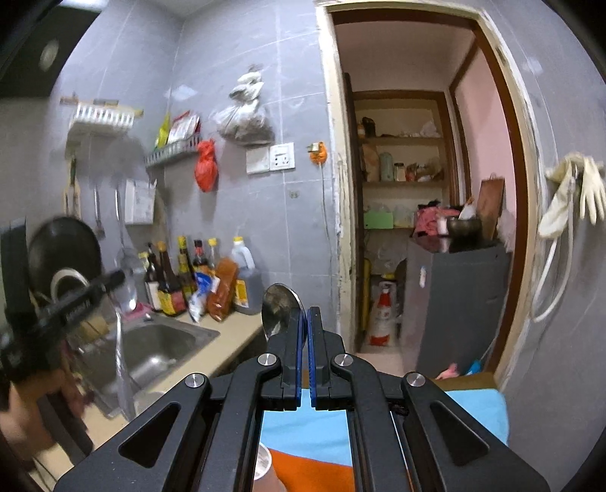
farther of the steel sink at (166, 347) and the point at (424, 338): the point at (424, 338)
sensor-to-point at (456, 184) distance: 1505 millimeters
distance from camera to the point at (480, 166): 1125 millimeters
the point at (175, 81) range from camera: 768 millimeters
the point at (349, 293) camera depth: 737 millimeters
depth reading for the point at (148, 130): 741 millimeters
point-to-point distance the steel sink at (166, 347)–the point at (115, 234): 452 millimeters
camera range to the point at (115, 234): 657 millimeters
